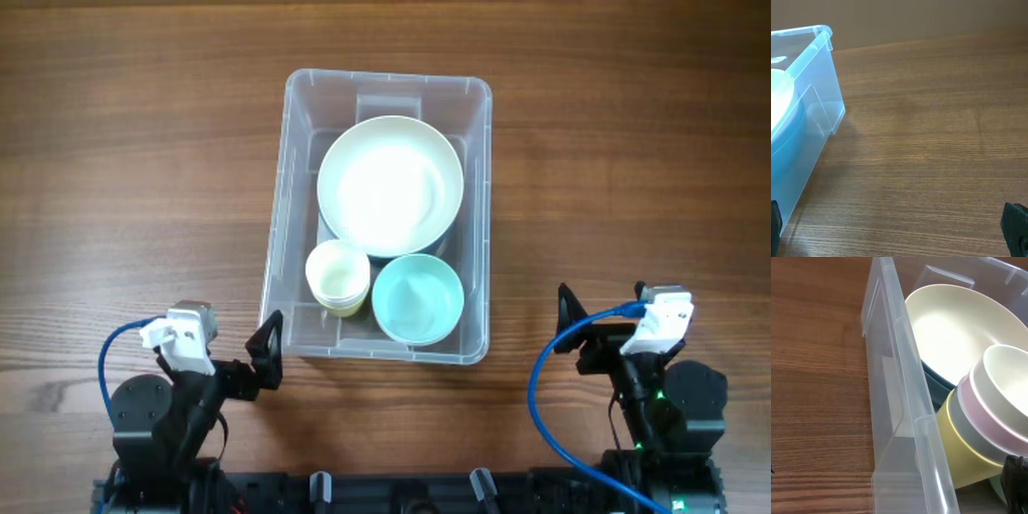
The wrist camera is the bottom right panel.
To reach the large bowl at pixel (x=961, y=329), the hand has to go right.
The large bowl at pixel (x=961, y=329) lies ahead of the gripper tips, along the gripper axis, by 0.304 m.
